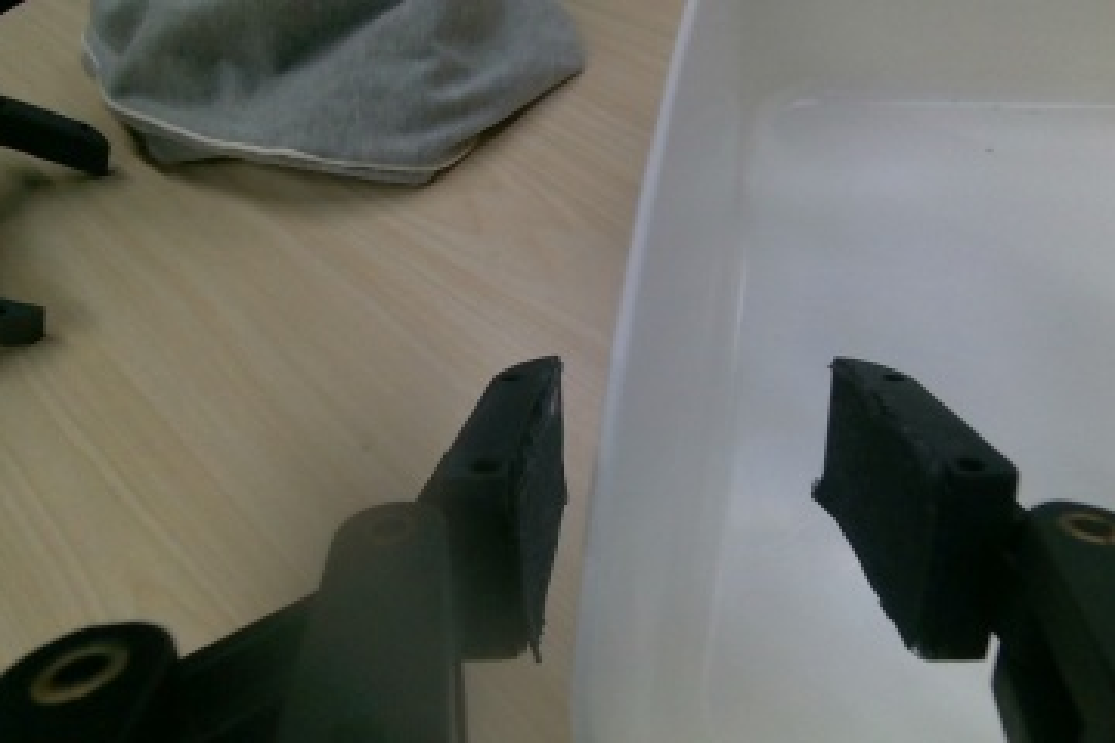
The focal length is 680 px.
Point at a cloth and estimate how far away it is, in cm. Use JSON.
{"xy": [339, 72], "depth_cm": 26.6}
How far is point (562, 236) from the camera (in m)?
0.261
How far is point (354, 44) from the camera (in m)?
0.269
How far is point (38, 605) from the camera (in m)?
0.216
